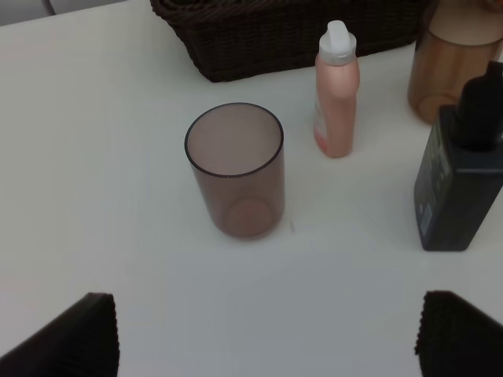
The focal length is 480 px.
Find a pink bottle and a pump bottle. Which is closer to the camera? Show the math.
Pink bottle: at (335, 95), depth ≈ 38.5 cm
Pump bottle: at (460, 184), depth ≈ 31.0 cm
Depths: 31.0 < 38.5
Closer to the camera: pump bottle
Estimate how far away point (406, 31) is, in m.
0.511
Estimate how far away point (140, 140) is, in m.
0.480
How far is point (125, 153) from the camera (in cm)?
47.1
